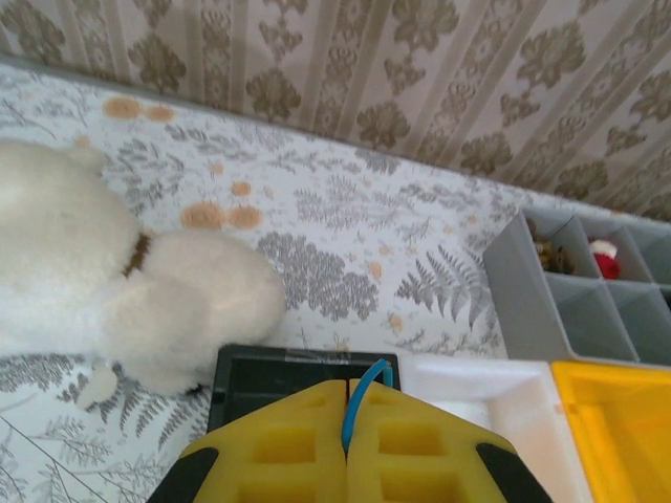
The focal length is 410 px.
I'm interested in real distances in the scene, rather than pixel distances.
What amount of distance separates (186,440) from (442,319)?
24.9 centimetres

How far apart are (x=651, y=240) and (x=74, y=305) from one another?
21.45 inches

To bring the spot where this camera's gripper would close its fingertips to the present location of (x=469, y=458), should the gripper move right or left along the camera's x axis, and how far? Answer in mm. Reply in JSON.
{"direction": "right", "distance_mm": 17}

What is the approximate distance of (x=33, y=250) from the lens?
22.8 centimetres

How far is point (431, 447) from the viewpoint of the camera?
7.1 centimetres

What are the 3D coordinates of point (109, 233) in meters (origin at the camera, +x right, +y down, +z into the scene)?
(-0.144, -0.012, 0.255)

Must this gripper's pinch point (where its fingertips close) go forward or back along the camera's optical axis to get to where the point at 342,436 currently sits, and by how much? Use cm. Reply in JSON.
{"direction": "back", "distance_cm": 2.7}

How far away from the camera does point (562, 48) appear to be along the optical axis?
418 mm

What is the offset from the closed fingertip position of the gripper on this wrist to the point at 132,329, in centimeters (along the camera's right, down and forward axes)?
(-11.6, 0.8, 13.0)

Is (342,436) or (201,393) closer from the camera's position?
(342,436)

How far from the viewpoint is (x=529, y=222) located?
417mm

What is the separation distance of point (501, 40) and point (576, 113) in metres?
0.134

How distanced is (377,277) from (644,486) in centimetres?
28.6

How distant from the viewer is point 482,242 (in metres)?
0.471

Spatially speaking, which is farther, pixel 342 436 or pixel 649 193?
pixel 649 193

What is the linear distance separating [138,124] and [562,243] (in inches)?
18.68

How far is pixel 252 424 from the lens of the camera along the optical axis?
0.072 metres

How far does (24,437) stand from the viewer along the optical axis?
27.3 cm

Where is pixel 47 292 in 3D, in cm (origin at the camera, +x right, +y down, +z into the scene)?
(-16.5, 2.3, 22.9)

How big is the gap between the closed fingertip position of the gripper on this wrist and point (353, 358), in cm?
18.4

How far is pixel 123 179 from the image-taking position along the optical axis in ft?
1.337

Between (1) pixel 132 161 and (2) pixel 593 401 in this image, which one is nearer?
(2) pixel 593 401

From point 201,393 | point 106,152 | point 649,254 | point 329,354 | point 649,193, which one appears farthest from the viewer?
point 649,193

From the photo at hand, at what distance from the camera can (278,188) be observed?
44.8cm

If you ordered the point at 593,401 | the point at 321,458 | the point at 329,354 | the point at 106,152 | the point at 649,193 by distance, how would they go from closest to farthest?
the point at 321,458 → the point at 329,354 → the point at 593,401 → the point at 106,152 → the point at 649,193

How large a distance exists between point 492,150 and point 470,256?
16.3 cm

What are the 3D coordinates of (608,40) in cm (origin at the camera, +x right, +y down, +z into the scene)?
(27.1, -21.3, 40.6)
